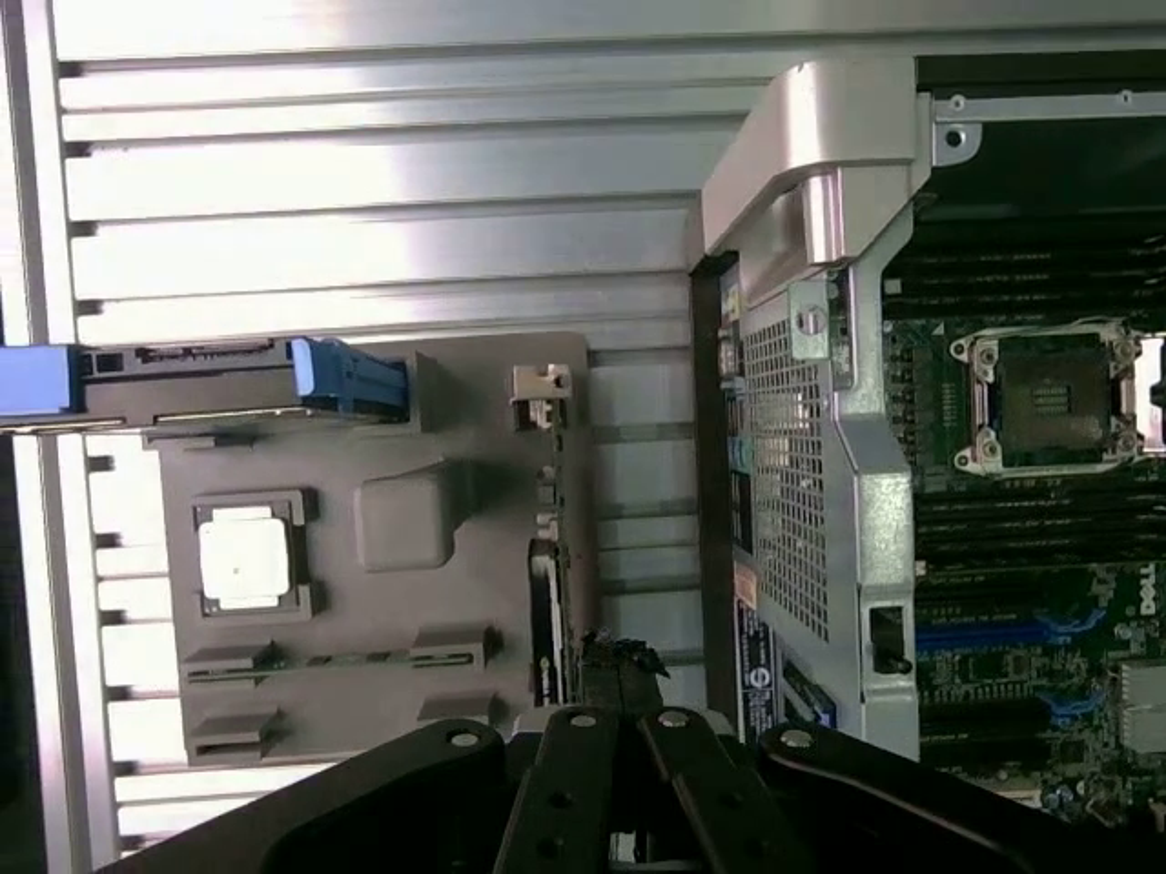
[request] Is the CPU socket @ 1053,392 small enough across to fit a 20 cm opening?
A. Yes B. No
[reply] A
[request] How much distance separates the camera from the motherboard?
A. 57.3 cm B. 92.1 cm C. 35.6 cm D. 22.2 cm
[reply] C
